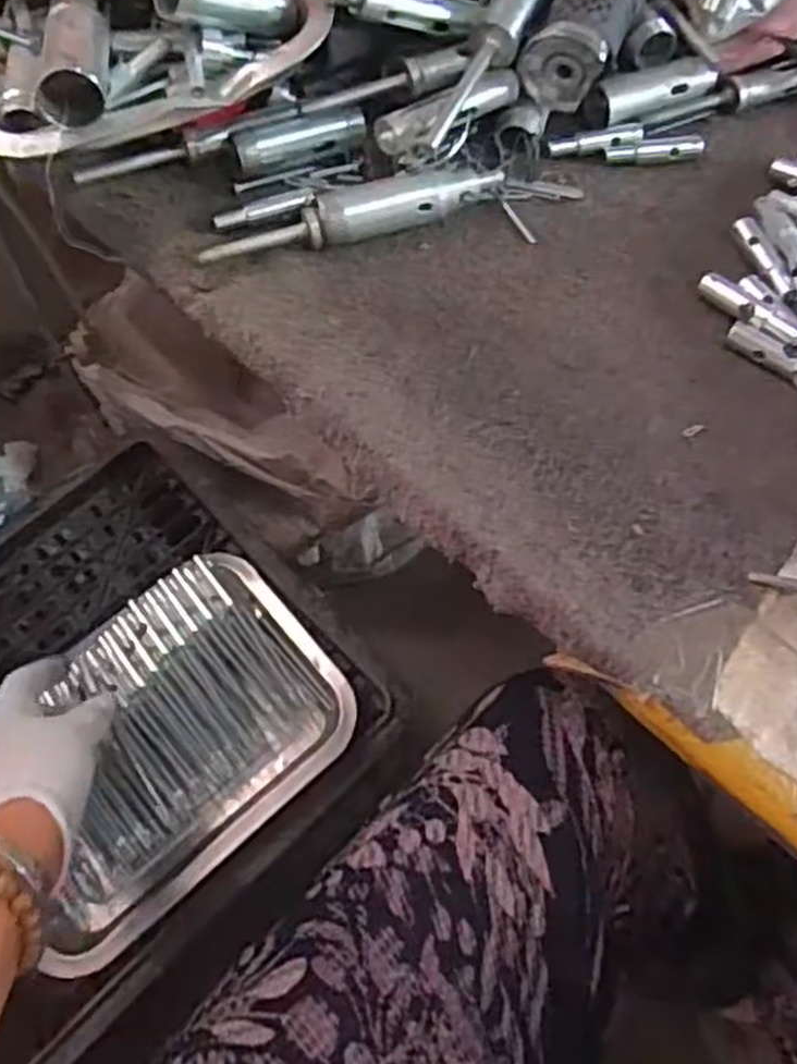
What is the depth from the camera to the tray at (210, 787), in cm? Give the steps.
Opposite edges: (37, 967), (349, 682)
Actual size across the view ≈ 29.1 cm
Apparent size = √((349 − 37)² + (967 − 682)²) = 423 px
Focal length ≈ 850 px
Depth = focal length × actual size / apparent size = 850 × 29.1 / 423 = 58.5 cm
